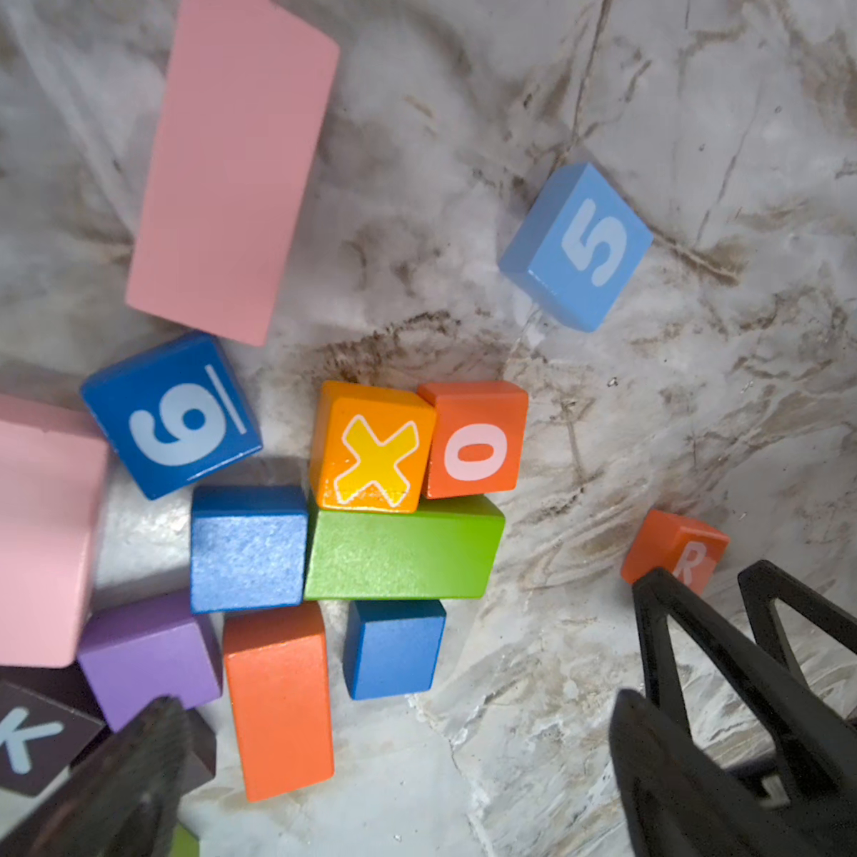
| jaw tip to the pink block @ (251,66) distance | 12.2cm |
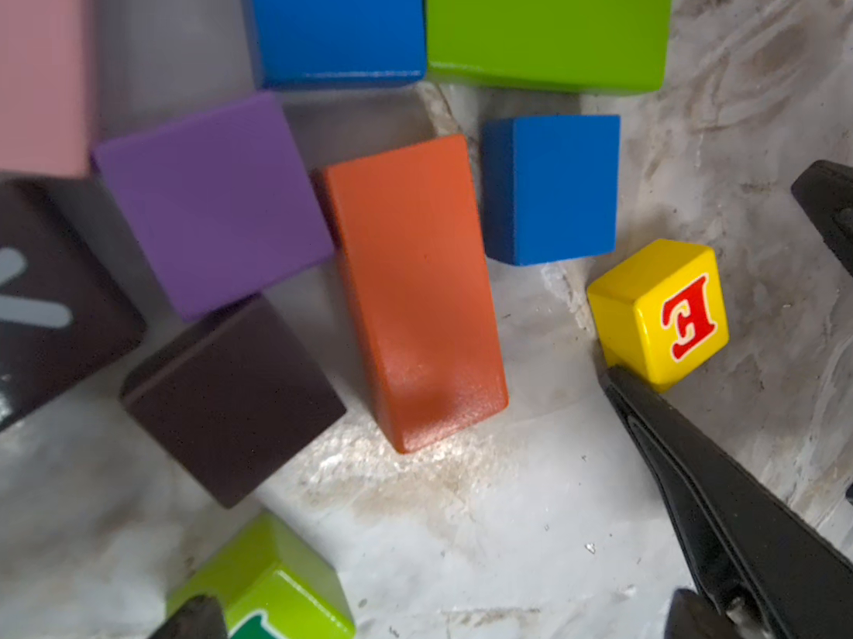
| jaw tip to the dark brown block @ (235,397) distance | 5.4cm |
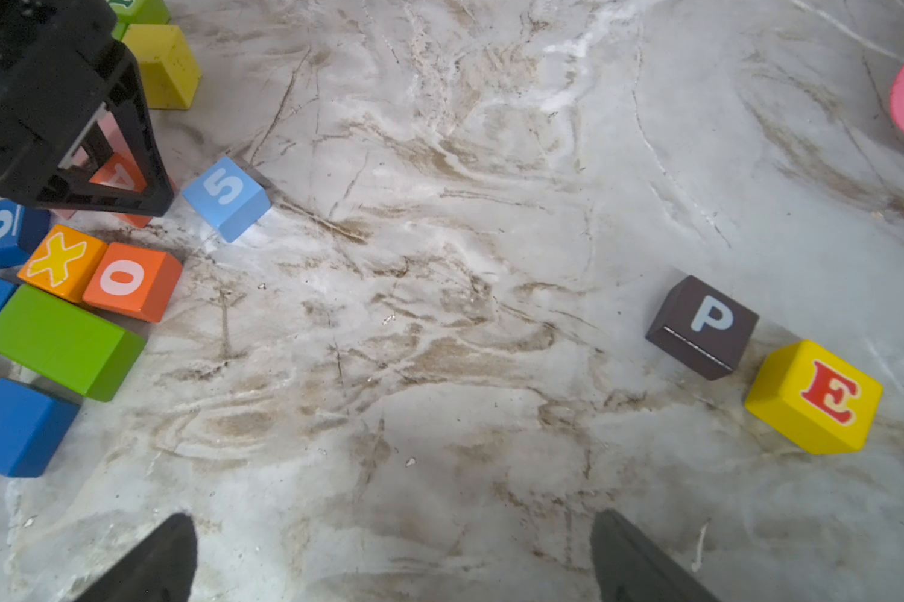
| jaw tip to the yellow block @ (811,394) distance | 16.5cm |
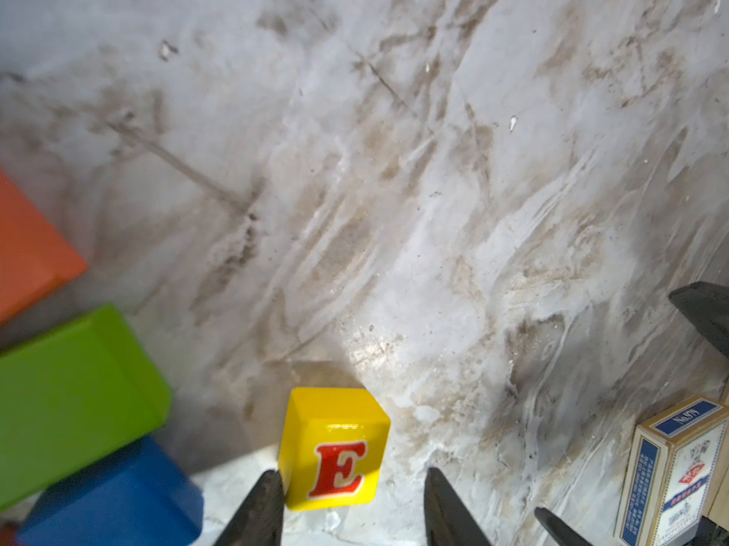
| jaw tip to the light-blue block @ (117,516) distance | 6.1cm |
